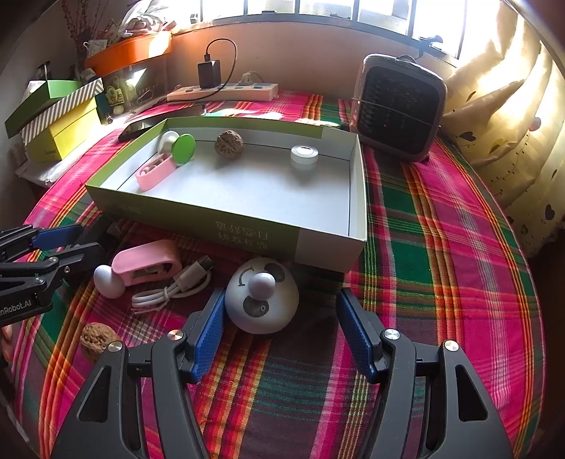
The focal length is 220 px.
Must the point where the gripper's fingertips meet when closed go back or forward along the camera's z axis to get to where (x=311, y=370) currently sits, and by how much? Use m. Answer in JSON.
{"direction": "back", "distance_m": 0.027}

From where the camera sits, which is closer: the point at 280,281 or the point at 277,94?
the point at 280,281

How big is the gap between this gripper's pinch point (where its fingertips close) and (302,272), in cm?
2.1

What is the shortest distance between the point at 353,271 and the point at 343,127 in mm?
250

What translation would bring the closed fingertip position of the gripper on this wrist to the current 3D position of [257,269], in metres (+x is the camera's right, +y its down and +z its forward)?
(-0.014, -0.018, -0.010)

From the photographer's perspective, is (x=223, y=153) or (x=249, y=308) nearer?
(x=249, y=308)

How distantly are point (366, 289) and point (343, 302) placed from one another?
37mm

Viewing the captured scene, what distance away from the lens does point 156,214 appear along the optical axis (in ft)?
0.464

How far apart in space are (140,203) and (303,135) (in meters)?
0.175

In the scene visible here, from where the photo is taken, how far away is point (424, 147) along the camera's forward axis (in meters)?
0.213

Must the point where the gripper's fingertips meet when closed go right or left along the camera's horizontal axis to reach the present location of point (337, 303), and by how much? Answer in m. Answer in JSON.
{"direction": "right", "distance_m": 0.031}

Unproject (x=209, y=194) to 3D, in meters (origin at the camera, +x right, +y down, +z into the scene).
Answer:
(-0.063, -0.038, 0.183)

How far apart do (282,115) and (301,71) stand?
0.822 ft

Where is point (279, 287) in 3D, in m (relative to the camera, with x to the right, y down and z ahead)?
(-0.001, 0.027, 0.115)

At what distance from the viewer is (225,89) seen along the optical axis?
1.204ft

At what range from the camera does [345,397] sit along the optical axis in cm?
9.1

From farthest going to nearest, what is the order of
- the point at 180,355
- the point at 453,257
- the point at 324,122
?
the point at 324,122
the point at 453,257
the point at 180,355

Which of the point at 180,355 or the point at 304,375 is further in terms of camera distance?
the point at 304,375

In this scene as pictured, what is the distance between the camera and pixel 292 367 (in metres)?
0.103

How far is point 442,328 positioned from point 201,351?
0.153m

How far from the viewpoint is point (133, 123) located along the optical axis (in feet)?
0.989

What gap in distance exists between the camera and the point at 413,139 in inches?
8.46

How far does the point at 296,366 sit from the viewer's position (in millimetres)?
103

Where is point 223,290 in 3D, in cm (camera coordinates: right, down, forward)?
(-3.2, 2.9, 11.5)

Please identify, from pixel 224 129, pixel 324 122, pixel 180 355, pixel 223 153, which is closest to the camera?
pixel 180 355

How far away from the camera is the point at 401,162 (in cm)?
24.6

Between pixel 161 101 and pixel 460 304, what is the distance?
68.1 cm
